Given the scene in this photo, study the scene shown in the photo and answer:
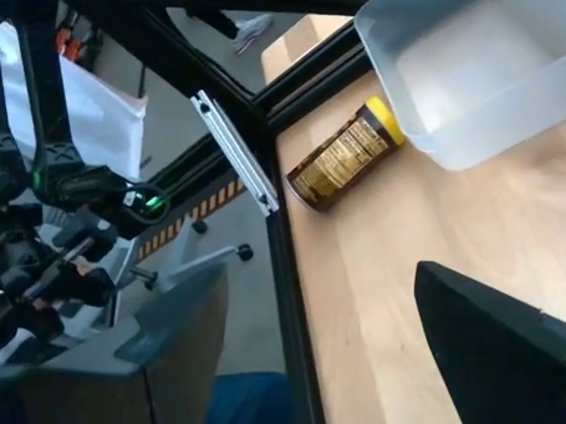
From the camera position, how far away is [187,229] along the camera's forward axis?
1.852 m

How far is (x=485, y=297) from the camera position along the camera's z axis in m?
0.083

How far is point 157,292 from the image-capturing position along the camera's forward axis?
1686 mm

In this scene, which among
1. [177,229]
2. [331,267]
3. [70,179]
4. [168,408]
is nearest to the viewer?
[168,408]

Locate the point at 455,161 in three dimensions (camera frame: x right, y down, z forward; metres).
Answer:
(0.130, -0.038, 0.303)

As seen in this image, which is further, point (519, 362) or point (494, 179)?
point (494, 179)

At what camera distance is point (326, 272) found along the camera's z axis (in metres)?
0.362

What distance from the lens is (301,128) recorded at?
1.548 ft

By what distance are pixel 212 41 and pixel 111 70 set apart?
1.862 metres

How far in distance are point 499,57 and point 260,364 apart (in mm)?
1195

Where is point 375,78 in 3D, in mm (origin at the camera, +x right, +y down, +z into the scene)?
(97, -141, 426)

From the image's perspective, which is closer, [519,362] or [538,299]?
[519,362]

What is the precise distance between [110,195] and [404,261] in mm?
412

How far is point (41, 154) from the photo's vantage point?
1.687ft

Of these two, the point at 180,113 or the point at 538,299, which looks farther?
the point at 180,113

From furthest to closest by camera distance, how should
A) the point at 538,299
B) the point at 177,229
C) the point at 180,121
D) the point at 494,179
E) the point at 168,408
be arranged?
the point at 180,121, the point at 177,229, the point at 494,179, the point at 538,299, the point at 168,408

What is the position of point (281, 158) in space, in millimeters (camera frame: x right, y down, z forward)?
(-2, -63, 473)

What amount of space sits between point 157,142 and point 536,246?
2712 millimetres

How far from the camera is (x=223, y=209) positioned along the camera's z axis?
183.2 centimetres

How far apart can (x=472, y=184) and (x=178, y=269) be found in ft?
4.829

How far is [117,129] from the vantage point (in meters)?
2.753

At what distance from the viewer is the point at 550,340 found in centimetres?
6.6

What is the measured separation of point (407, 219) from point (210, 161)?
288 millimetres
